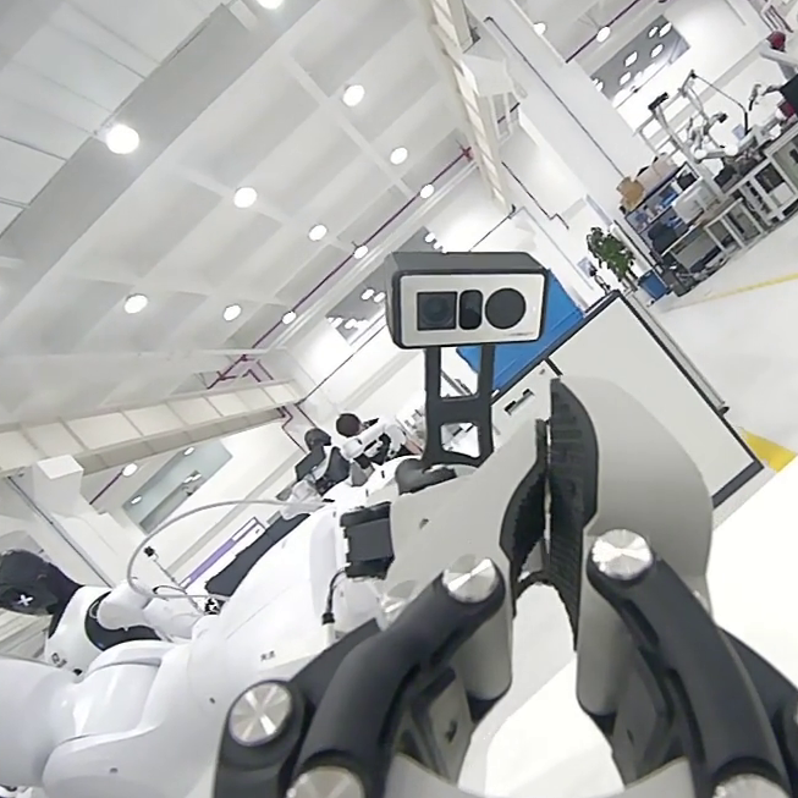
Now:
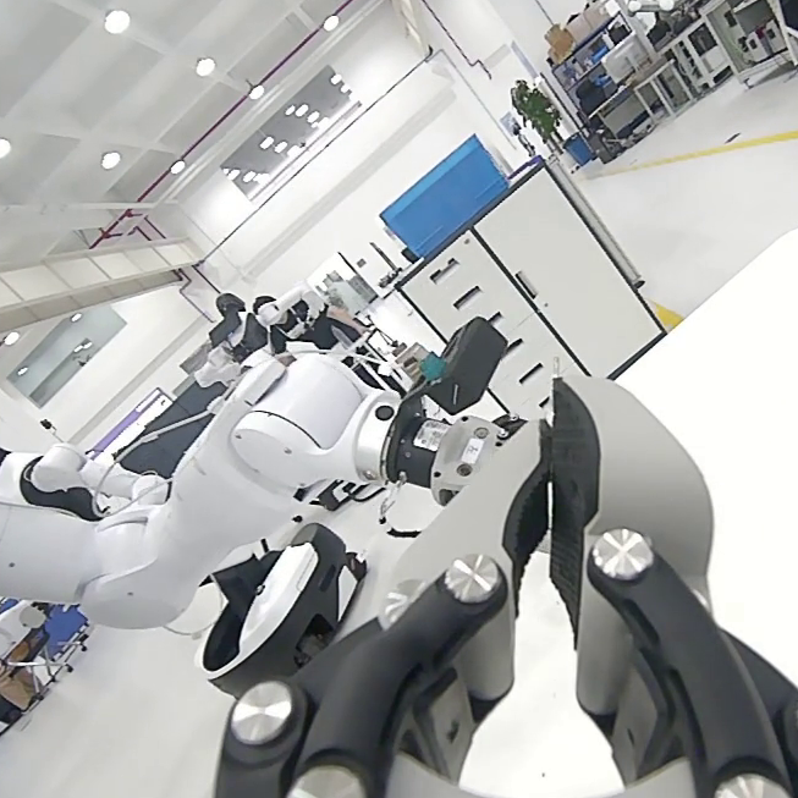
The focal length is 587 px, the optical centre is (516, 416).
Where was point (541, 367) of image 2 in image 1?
hidden
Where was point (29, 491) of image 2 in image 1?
[93, 629]
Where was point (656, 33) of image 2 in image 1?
[723, 176]
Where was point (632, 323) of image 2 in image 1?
[720, 450]
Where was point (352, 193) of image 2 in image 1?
hidden
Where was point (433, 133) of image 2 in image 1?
hidden
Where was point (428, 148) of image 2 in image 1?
hidden
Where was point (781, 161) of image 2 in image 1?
out of view
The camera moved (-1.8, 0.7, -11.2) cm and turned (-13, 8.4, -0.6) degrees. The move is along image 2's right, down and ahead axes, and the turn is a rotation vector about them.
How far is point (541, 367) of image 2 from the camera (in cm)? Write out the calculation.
Match in image 1: hidden, so can't triangulate
Estimated depth ≈ 248.1 cm
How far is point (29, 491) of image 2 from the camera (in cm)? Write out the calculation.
Match in image 1: (93, 629)
Lens distortion: too large to triangulate
Estimated depth ≈ 177.8 cm
